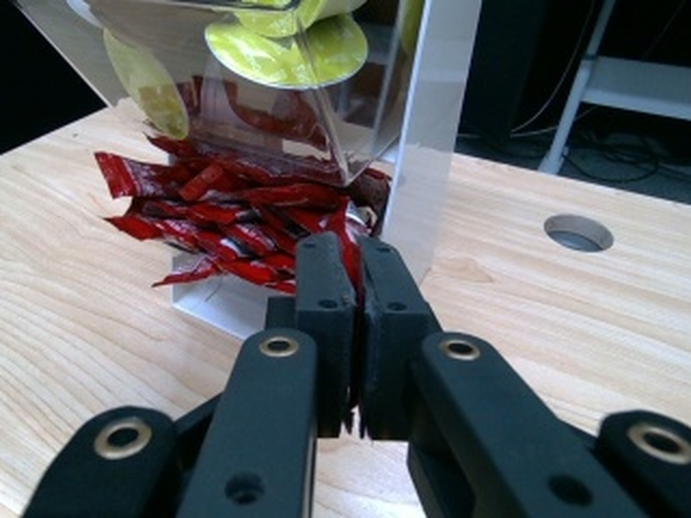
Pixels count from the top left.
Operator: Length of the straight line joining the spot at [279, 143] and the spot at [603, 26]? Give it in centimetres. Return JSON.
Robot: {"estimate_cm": 163.7}
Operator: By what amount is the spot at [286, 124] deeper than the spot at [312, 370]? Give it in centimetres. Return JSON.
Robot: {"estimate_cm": 9.9}
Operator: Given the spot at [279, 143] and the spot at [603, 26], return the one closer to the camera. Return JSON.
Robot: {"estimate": "spot at [279, 143]"}
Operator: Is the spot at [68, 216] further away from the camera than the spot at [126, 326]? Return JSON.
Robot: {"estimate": true}
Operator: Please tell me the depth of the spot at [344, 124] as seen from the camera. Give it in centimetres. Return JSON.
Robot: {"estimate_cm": 16.3}
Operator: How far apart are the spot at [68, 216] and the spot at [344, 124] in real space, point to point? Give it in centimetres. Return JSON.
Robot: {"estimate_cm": 33.0}
